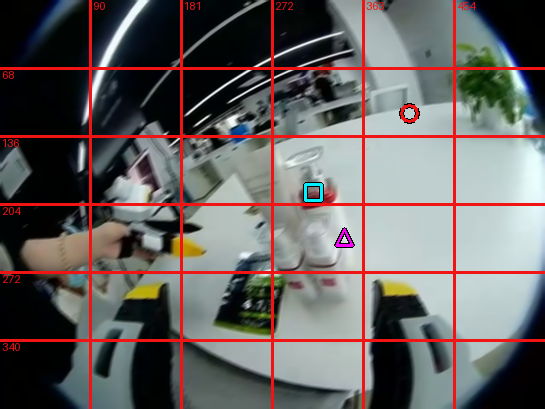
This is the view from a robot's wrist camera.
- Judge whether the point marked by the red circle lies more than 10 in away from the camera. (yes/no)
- Yes.
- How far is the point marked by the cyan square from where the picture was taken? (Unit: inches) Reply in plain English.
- That's 7 in.
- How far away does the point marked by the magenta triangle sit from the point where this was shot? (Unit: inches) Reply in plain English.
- About 7 in from the camera.
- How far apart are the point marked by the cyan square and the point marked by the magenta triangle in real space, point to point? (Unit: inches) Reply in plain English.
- 3 in
